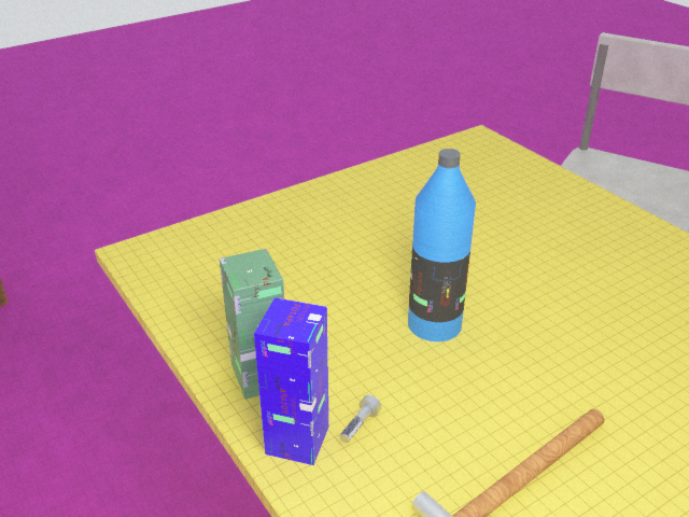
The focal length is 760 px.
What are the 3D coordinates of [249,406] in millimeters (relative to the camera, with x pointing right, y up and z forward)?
(-138, -214, 1090)

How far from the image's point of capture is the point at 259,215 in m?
1.516

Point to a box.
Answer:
[247,309]

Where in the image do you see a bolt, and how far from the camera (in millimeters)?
(365, 411), 1052 millimeters

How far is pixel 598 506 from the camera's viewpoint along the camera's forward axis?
95.2 cm

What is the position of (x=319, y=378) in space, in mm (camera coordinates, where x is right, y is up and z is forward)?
(-32, -152, 954)

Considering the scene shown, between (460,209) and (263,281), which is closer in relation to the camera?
(263,281)

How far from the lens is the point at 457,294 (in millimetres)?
1160

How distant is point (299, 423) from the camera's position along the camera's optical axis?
0.962 m

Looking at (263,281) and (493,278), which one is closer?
(263,281)

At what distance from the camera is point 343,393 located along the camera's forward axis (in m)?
1.112

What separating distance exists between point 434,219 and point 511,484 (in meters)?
0.370

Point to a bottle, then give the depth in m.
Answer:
(440, 251), 1.106 m

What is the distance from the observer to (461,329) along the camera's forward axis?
1229mm

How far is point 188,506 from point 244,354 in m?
1.059

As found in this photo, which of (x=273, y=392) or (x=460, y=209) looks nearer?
(x=273, y=392)

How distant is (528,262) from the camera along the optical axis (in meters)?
1.384

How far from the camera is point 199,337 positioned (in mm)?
1213

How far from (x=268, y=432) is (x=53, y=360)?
163.7 centimetres

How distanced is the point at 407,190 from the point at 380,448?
0.705 m
